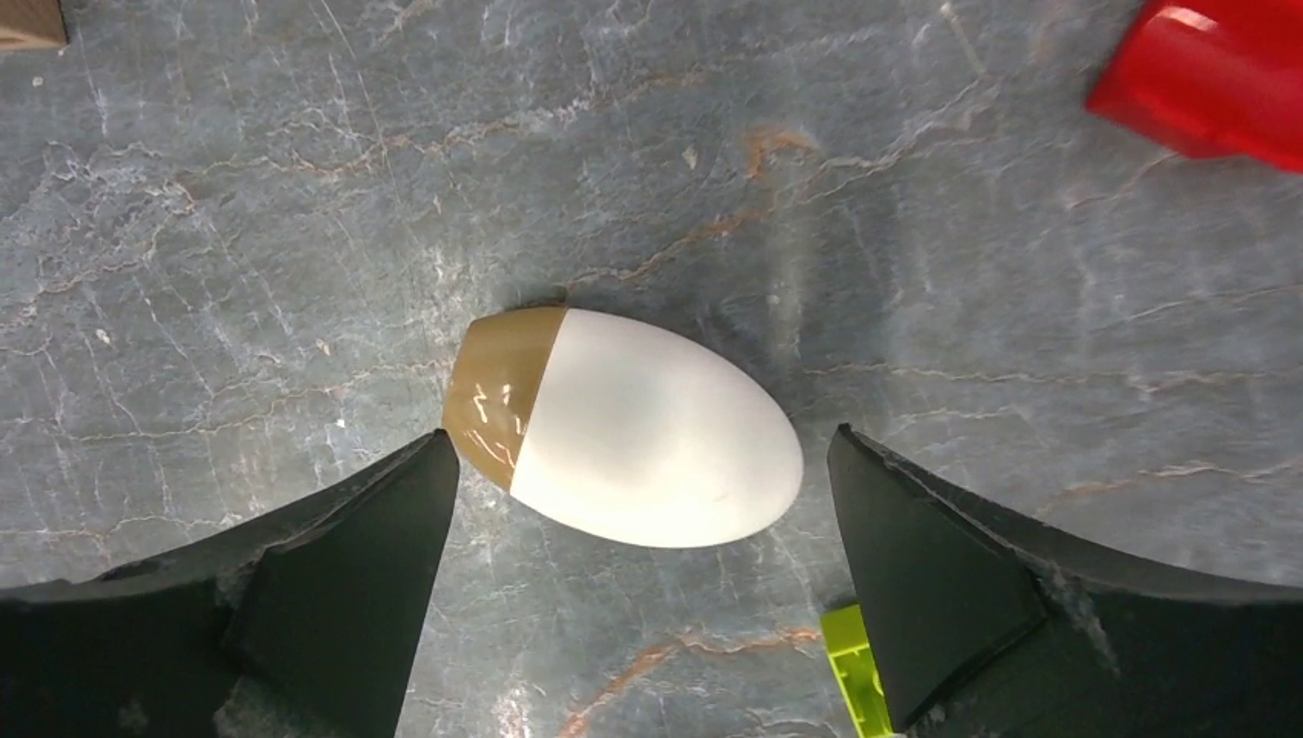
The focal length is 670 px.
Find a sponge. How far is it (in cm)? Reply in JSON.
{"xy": [630, 423], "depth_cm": 17.2}
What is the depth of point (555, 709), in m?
0.23
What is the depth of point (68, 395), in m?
0.21
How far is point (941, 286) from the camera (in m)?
0.18
